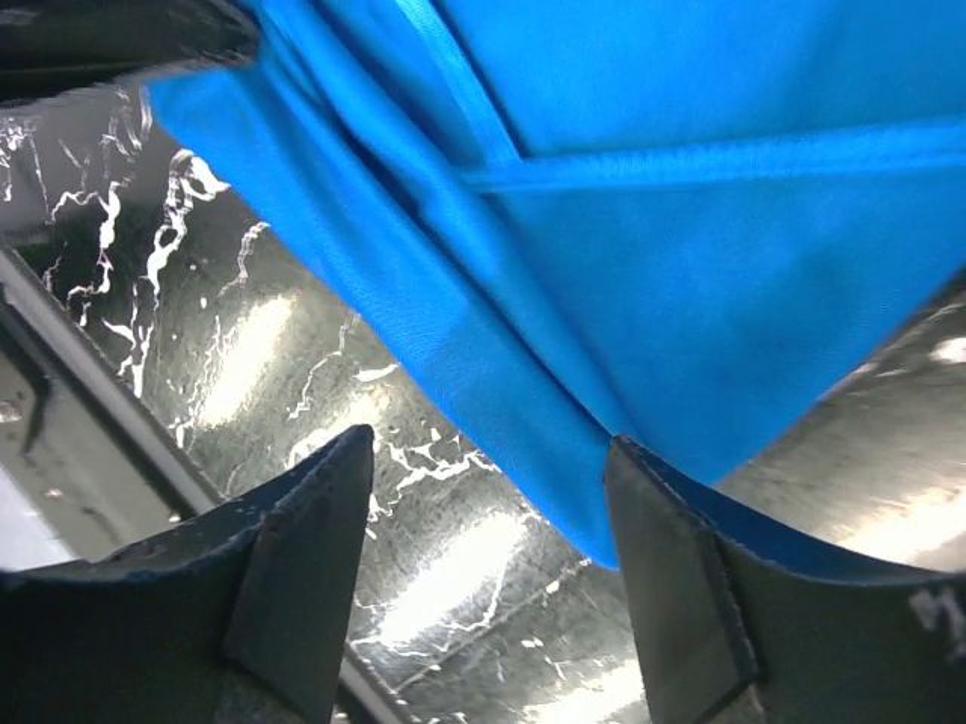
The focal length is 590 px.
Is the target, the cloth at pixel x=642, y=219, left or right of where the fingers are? right
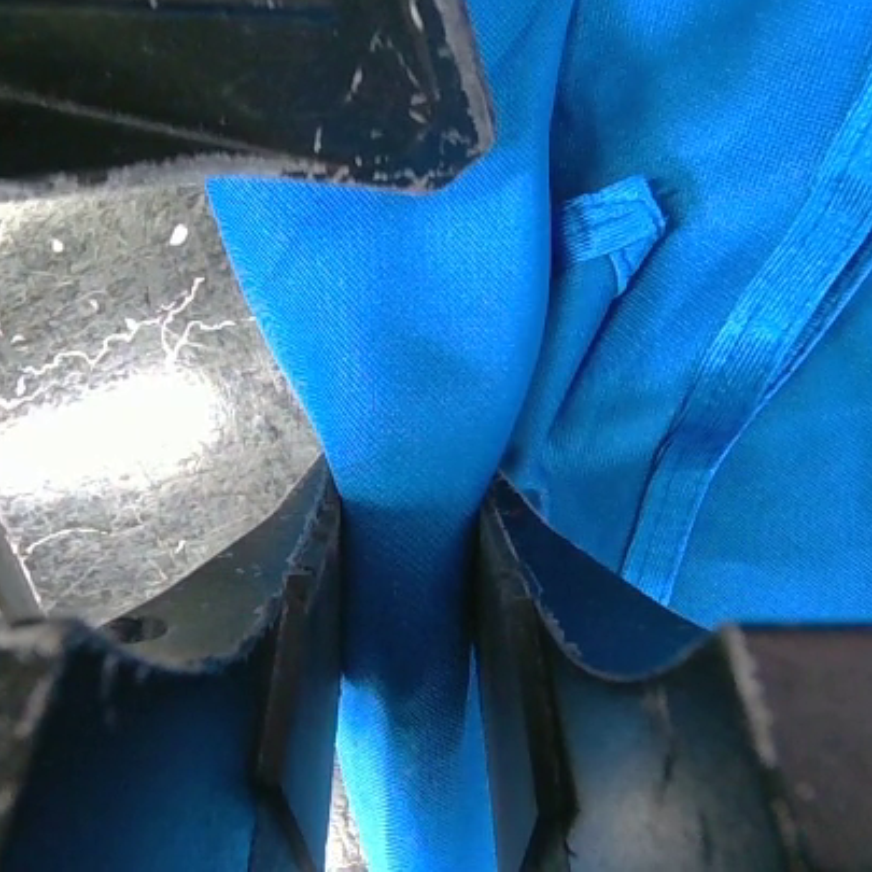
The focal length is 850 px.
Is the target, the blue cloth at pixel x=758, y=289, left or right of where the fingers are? right
